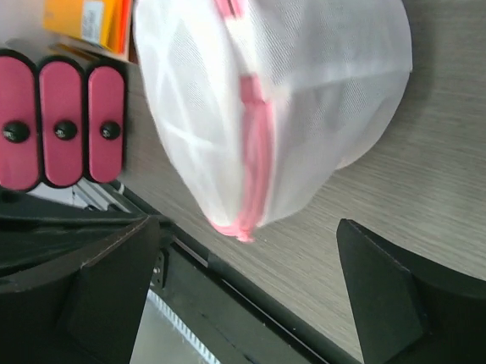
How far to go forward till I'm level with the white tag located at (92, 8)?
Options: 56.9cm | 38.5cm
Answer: 38.5cm
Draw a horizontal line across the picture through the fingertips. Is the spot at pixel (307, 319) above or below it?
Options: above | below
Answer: below
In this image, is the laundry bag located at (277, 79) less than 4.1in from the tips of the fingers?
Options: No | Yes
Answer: Yes
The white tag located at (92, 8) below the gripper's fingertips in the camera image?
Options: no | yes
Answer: no
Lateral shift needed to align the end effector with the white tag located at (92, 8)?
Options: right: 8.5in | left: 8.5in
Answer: left: 8.5in
